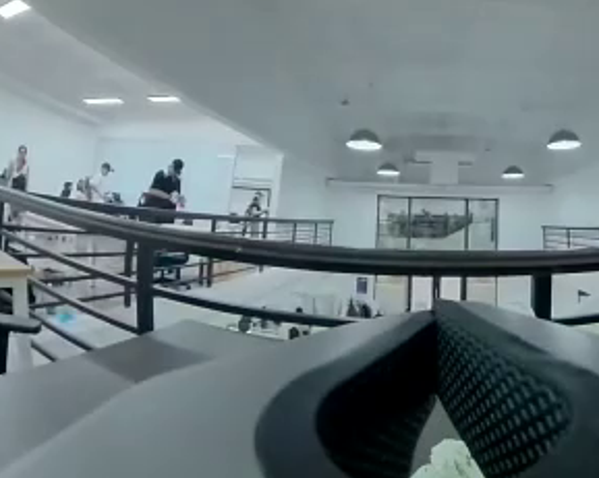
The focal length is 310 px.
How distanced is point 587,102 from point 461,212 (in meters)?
3.702

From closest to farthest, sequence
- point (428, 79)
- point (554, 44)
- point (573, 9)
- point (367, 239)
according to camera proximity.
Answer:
point (573, 9), point (554, 44), point (428, 79), point (367, 239)

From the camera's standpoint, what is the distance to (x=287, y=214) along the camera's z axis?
21.024 feet

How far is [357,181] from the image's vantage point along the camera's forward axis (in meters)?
7.548

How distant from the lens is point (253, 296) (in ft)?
15.116

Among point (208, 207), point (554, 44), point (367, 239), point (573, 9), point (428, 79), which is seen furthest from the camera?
point (367, 239)

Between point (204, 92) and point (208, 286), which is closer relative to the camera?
point (204, 92)

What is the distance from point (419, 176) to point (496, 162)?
1860 mm

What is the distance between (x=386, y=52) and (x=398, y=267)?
4.088m

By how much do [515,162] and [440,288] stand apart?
4.228 meters

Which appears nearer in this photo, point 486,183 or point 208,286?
point 208,286

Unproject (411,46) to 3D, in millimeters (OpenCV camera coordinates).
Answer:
(1369, -2642, 3595)

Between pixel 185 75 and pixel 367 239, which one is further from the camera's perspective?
pixel 367 239

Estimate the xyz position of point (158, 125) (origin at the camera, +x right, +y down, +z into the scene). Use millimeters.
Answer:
(-2905, -2051, 6308)

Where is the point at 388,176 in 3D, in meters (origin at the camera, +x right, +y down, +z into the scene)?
(2.006, -1.413, 7.097)

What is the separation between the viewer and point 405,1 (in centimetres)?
275.9

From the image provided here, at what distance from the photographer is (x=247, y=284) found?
487.0cm

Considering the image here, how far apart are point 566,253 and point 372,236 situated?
263.79 inches

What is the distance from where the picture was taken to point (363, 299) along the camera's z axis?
8.841 meters

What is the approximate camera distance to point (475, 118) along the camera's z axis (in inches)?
205.44

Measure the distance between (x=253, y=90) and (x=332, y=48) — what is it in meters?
1.271

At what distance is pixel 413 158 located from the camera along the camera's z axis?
6.486 meters

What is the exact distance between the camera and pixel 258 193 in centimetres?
614.3
